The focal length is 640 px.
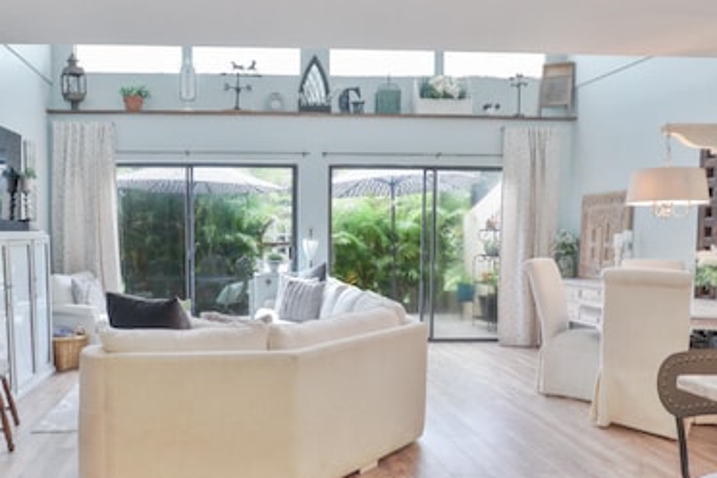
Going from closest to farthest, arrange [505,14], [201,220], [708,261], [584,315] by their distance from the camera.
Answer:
1. [505,14]
2. [708,261]
3. [584,315]
4. [201,220]

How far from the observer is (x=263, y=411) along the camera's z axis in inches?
111

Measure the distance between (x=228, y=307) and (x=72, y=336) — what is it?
6.16ft

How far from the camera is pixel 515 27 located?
3.93 meters

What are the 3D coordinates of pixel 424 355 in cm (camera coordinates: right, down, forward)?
(37, 68, 383)

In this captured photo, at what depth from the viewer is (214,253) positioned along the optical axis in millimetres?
6937

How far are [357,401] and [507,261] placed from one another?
4.45m

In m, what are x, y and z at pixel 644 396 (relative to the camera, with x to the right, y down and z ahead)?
(1.74, 0.98, 4.27)

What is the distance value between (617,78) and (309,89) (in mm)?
3032

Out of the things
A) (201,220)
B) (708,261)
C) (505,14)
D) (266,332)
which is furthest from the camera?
(201,220)

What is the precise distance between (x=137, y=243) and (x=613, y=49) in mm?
4782

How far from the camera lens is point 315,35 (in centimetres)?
388

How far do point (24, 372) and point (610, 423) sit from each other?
416cm

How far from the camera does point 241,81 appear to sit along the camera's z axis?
23.0 ft

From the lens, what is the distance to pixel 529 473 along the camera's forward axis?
3500 millimetres

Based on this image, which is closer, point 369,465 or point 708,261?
point 369,465

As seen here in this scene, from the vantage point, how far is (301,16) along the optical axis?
11.6 feet

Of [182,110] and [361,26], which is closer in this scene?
[361,26]

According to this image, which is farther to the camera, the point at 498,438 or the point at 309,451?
the point at 498,438

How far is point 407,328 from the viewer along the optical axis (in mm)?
3702

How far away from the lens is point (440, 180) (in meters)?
7.40

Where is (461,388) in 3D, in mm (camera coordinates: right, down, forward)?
(802, 1205, 5300)

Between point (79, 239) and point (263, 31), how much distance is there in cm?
382
